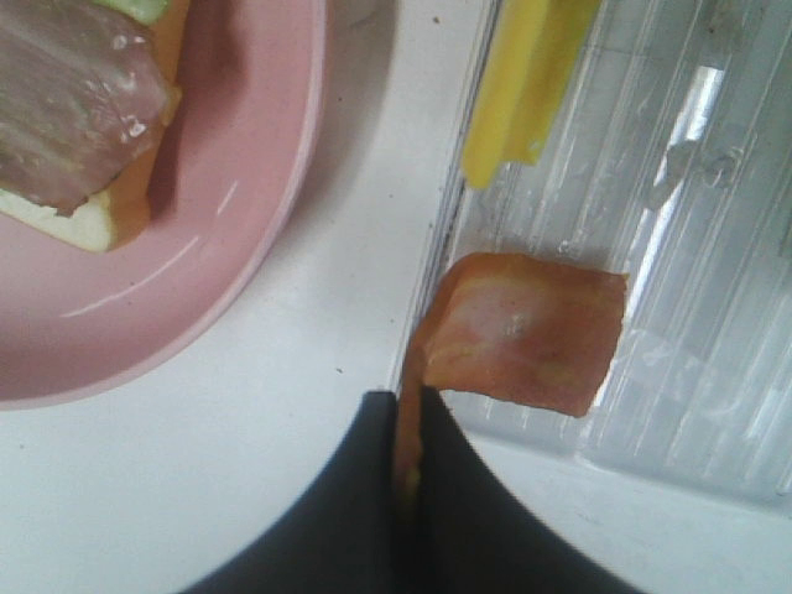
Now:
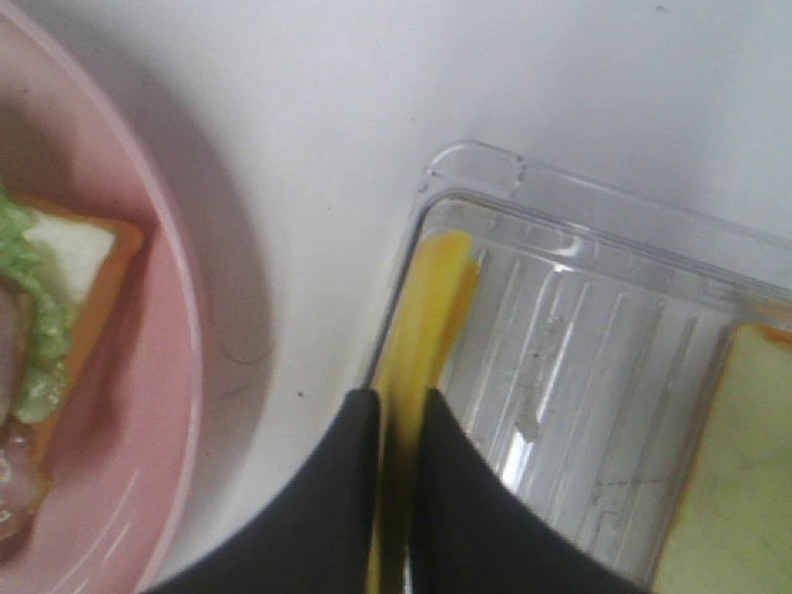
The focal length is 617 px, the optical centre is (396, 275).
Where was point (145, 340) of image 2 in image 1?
out of view
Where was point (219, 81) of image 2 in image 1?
out of view
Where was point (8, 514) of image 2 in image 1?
[142, 126]
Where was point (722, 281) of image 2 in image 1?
out of view
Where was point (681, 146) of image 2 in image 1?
out of view
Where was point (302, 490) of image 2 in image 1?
on the gripper
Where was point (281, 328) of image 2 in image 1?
out of view
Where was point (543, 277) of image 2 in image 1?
out of view
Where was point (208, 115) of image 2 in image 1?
out of view
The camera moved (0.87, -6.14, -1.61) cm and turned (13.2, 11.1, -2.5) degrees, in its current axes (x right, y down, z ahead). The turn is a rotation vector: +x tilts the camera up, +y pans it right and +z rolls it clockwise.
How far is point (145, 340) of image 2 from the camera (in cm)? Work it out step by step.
In image 1: out of view, so can't triangulate
Depth ≈ 17.0 cm
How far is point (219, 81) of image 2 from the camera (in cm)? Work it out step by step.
In image 1: out of view, so can't triangulate
Depth ≈ 17.3 cm
